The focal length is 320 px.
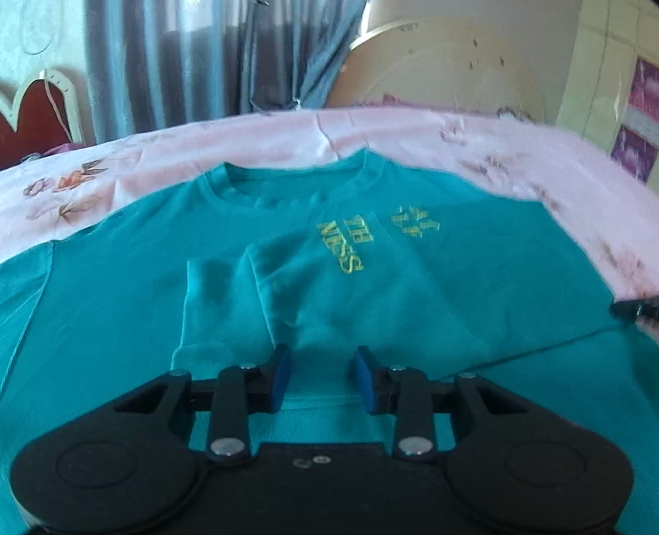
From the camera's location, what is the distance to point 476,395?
3.20 inches

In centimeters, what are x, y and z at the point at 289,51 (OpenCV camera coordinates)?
(-18.6, -103.7, 125.7)

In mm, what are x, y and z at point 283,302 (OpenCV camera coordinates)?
(-27, 20, 183)

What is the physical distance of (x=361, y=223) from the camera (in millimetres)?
253

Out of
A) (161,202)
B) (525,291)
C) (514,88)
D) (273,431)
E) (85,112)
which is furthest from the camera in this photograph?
(514,88)

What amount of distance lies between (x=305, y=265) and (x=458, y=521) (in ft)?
0.597

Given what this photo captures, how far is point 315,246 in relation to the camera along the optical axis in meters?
0.227

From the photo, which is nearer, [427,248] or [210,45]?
[427,248]

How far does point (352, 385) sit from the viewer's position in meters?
0.147

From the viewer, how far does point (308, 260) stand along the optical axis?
8.47 inches

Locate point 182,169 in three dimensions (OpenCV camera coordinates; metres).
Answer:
(-0.151, -0.103, 0.295)

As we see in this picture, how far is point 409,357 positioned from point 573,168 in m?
0.612

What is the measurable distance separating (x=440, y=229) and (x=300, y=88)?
1439 millimetres

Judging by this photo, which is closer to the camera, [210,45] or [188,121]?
[210,45]

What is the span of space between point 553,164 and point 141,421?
67.2 centimetres

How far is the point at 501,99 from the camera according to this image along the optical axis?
1743 millimetres

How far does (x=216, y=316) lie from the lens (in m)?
0.172

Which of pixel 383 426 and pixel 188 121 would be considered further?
pixel 188 121

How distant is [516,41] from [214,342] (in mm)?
2473

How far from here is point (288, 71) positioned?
1327 millimetres

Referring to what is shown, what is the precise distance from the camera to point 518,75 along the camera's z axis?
164.8 centimetres

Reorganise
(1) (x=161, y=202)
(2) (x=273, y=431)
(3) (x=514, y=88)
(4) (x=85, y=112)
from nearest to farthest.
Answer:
(2) (x=273, y=431) < (1) (x=161, y=202) < (4) (x=85, y=112) < (3) (x=514, y=88)

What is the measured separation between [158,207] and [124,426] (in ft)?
0.787
